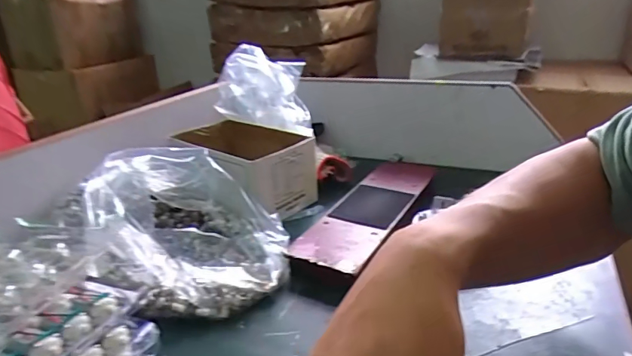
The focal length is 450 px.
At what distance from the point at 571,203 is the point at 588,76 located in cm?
131.9

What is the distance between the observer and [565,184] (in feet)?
1.050

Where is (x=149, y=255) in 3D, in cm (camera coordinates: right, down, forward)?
(-15.4, 7.2, 41.4)

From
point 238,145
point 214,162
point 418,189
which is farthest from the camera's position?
point 238,145

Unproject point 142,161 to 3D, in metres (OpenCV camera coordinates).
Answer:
(-0.192, -0.018, 0.495)

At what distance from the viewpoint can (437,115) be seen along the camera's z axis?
31.33 inches

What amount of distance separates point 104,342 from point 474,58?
149.0 centimetres

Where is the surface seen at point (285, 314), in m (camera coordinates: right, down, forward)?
(-0.028, 0.127, 0.416)

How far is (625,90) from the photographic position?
1365 millimetres

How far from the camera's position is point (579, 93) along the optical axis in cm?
135.3

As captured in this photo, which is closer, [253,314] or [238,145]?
[253,314]

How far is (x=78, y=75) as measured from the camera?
2041 millimetres

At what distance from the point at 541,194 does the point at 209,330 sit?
0.294 m

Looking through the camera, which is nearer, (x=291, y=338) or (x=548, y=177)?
(x=548, y=177)

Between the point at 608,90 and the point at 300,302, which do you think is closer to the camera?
the point at 300,302

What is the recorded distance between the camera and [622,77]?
1372 millimetres

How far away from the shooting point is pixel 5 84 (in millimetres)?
835

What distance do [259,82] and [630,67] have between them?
1289 mm

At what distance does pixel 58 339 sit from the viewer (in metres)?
0.271

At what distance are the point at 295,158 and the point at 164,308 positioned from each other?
0.247m

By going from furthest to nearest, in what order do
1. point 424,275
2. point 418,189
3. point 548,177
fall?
point 418,189 → point 548,177 → point 424,275

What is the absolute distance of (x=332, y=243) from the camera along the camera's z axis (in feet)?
1.558

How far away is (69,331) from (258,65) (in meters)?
0.445
